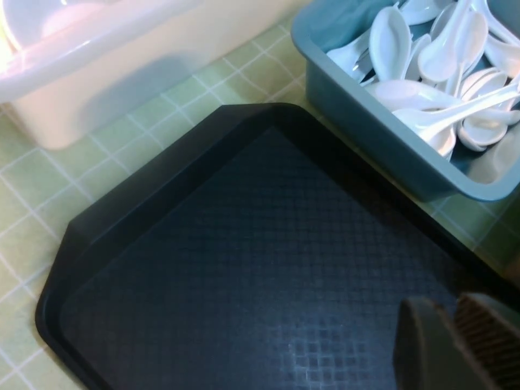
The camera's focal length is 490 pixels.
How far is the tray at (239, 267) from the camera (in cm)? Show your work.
True size ≈ 34.4 cm
Edges: (60, 247), (463, 247)
Size in the image = 463 − 60 = 403 px
Distance = focal length × true size ÷ size in the image = 490 × 34.4 ÷ 403 = 41.8 cm
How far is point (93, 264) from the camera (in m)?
0.39
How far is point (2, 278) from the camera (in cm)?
37.9
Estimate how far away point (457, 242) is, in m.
0.45
